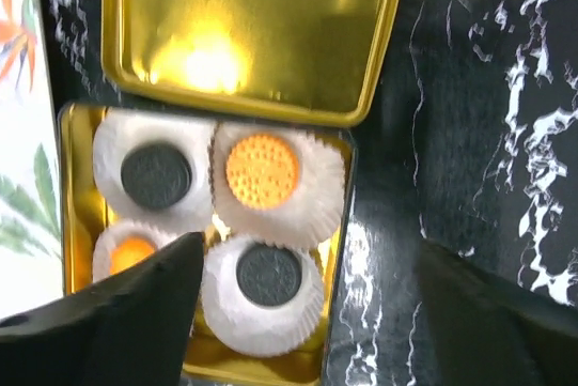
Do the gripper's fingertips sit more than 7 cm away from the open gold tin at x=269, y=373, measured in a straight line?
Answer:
Yes
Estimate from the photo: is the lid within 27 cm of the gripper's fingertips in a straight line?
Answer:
Yes
